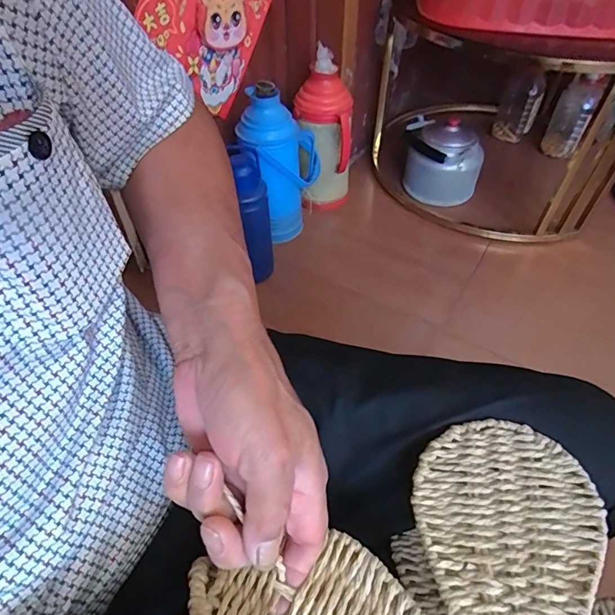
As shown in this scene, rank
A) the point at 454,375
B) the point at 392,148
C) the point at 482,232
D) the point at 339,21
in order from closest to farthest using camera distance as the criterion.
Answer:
1. the point at 454,375
2. the point at 339,21
3. the point at 482,232
4. the point at 392,148

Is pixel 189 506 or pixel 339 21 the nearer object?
pixel 189 506

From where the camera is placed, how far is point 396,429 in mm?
333

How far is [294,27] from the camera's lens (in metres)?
1.067

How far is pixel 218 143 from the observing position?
352 mm

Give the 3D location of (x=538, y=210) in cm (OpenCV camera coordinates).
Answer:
(67.0, -28.0, 126.9)

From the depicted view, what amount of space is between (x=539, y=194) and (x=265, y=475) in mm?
1367

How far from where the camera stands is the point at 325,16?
1041 mm

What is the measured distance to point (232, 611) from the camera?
0.254m

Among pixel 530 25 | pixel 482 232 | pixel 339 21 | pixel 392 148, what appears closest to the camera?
pixel 530 25

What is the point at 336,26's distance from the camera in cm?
106.2

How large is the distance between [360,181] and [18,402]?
1.251m

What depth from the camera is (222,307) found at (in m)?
0.249

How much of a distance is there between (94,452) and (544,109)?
6.323 ft

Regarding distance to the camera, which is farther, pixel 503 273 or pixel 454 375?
pixel 503 273

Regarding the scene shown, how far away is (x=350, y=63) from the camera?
1122mm

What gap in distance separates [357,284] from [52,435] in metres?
0.900

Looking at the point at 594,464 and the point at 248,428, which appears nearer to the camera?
the point at 248,428

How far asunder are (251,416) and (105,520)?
121mm

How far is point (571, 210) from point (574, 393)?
111.9 cm

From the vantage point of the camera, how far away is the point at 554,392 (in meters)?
0.341

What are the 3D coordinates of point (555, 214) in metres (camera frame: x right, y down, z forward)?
(0.714, -0.268, 1.261)

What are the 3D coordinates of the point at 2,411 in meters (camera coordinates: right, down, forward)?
(-0.154, 0.052, 0.220)
